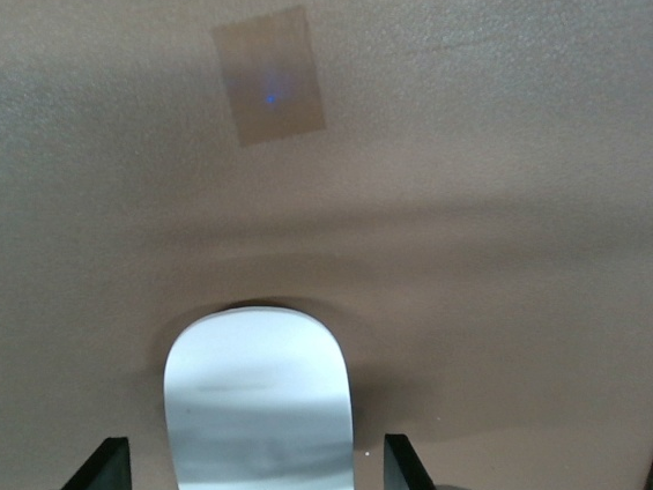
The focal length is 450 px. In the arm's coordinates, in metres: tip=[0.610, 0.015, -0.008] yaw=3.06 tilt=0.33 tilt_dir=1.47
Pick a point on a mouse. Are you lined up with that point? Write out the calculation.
Mouse: at (260, 422)
Where the gripper would land: (258, 445)
Offset right in the picture ≈ 0.002 m
Offset up in the picture ≈ 0.023 m
Picture right, in the arm's axes = (cos(yaw), sin(yaw)) = (cos(3.06), sin(3.06)) = (-0.997, 0.082)
Picture up, in the arm's axes = (-sin(yaw), cos(yaw)) = (-0.082, -0.997)
Move = offset right · picture right + offset up · picture up = 0.002 · (-0.997, 0.082) + 0.023 · (-0.082, -0.997) = (-0.004, -0.023) m
New position = tip + move = (0.610, 0.015) + (-0.004, -0.023) = (0.606, -0.008) m
Length of the move = √((-0.004)² + (-0.023)²) = 0.023 m
Lined up (within 0.02 m)? 0.023 ≥ 0.02, so no
